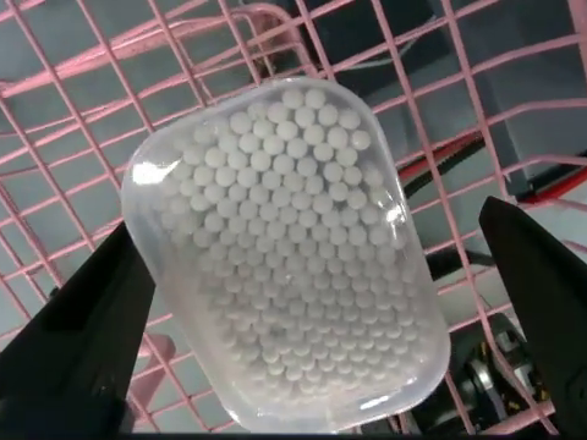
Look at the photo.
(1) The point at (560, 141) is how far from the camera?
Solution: About 0.260 metres.
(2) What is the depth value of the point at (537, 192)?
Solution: I'd say 0.262 metres.
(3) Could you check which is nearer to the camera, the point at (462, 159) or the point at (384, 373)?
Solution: Closer: the point at (384, 373)
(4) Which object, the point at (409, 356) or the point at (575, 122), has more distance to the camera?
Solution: I'd go with the point at (575, 122).
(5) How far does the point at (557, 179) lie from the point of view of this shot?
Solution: 0.261 metres or so.
